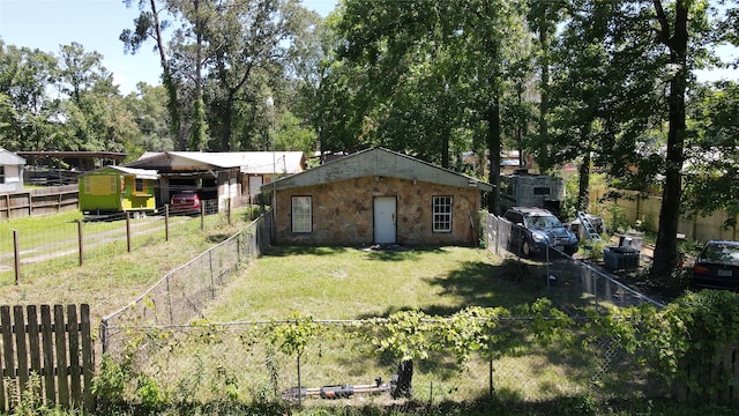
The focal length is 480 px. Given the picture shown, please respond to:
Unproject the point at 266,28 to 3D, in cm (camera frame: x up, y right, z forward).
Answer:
(1591, -916, 4256)

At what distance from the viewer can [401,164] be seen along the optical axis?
2031 centimetres

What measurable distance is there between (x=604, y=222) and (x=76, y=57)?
66.2 m

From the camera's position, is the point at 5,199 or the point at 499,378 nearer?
the point at 499,378

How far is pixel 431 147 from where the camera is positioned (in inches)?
1304

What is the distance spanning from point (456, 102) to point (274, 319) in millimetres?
21068

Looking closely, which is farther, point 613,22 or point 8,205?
point 8,205

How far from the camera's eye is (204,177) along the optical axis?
28.7 meters

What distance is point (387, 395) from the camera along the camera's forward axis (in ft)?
20.6

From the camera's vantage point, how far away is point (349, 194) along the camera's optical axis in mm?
20875

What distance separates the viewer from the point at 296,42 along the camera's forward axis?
43.2 m

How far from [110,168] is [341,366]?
2161 cm

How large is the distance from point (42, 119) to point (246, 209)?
3657cm

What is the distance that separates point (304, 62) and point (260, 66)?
17.5 feet

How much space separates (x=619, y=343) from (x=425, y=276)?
9014 millimetres

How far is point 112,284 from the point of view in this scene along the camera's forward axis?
37.5ft

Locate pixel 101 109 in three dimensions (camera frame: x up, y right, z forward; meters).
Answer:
(12.56, -34.14, 61.09)

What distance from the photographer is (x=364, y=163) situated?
2038 cm

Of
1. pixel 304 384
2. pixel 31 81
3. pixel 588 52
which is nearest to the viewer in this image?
pixel 304 384

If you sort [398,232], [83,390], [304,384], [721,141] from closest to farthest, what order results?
[83,390] < [304,384] < [721,141] < [398,232]

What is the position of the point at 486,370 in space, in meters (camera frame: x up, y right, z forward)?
(-2.56, 1.85, 7.59)

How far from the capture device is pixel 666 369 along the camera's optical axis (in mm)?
6008

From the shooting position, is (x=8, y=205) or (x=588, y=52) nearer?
(x=588, y=52)
